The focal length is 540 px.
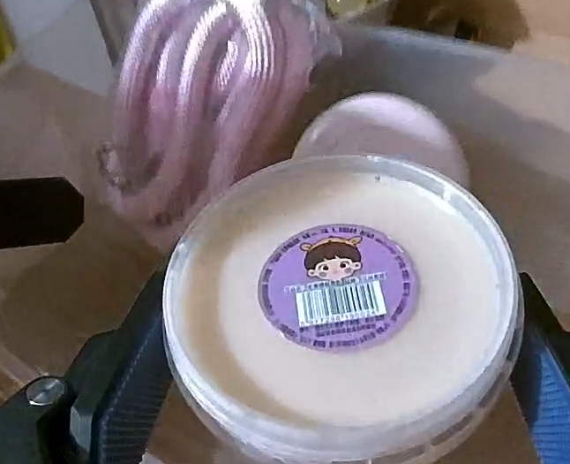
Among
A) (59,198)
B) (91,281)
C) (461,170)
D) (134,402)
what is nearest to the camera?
(134,402)

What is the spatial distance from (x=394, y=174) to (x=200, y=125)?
0.109 meters

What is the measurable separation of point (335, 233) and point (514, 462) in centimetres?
11.4

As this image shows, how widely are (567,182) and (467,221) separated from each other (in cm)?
11.2

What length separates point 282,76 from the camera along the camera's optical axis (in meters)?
0.179

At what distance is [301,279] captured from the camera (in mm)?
102

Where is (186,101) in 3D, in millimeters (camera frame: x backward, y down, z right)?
(-200, -49, -38)

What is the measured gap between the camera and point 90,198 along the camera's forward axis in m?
0.262

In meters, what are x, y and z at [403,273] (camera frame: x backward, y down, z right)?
(-0.099, 0.008, 0.022)

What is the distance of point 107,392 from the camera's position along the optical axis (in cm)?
8.2

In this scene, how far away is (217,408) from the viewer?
88mm

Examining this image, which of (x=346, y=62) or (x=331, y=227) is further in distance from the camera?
(x=346, y=62)

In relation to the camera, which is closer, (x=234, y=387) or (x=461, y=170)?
(x=234, y=387)

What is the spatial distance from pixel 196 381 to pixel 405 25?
0.780 feet

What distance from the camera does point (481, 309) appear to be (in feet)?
0.299

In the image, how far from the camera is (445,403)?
82 millimetres

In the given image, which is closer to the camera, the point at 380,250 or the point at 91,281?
the point at 380,250

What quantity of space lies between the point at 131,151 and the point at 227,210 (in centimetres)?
12.5

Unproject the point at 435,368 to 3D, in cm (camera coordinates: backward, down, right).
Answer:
(-8.6, 2.3, 2.4)

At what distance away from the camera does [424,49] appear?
6.77 inches

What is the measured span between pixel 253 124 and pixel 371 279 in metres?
0.104

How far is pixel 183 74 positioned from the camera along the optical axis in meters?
0.199

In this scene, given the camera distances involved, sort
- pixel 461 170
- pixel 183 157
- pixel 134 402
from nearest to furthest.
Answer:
pixel 134 402 < pixel 461 170 < pixel 183 157
